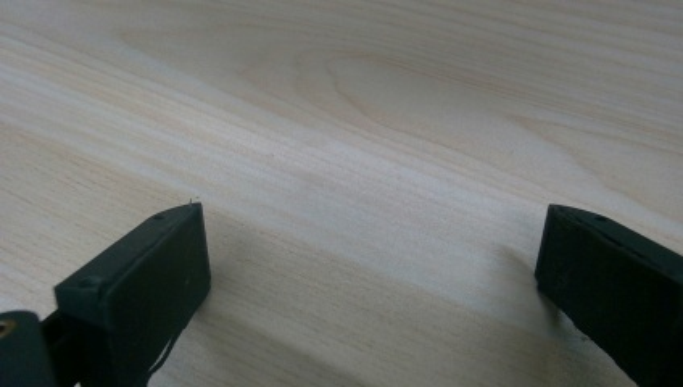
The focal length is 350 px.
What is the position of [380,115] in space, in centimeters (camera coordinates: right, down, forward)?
(1.4, -2.8, 12.5)

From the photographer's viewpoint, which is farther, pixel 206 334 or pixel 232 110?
pixel 232 110

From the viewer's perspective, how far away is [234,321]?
93 mm

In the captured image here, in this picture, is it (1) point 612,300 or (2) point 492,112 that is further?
(2) point 492,112

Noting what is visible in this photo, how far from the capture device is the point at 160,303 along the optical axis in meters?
0.06

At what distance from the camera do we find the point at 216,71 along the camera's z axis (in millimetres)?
134

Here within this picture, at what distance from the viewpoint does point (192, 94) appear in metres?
0.13

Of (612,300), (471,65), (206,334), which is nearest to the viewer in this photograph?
(612,300)

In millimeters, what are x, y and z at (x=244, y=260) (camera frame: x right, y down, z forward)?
(-28, 19, 101)

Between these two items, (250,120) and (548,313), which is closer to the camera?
(548,313)

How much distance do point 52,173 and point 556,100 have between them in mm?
177

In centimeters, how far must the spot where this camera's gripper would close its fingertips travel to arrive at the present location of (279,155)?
3.5

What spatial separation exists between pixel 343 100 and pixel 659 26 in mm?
139

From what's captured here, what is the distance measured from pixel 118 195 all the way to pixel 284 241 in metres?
0.06

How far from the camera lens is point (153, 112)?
4.94 inches

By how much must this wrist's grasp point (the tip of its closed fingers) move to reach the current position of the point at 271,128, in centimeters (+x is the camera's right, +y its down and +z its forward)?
(-3.3, -2.9, 1.0)

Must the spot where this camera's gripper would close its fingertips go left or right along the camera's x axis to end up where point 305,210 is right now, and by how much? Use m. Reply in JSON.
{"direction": "left", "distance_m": 0.020}

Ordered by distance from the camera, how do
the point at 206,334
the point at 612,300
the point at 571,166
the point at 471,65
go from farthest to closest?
the point at 471,65, the point at 571,166, the point at 206,334, the point at 612,300

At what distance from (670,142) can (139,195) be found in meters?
0.18

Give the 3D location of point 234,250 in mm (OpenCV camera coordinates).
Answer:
(-31, 17, 102)

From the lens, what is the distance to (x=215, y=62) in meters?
0.14

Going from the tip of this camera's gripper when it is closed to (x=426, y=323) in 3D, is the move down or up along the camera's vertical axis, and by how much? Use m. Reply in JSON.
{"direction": "down", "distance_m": 0.028}

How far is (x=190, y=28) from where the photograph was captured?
146 millimetres

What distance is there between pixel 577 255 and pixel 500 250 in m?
0.03

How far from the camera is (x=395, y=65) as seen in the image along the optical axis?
136 millimetres

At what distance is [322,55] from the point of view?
0.455ft

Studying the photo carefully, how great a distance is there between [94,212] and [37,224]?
0.02 m
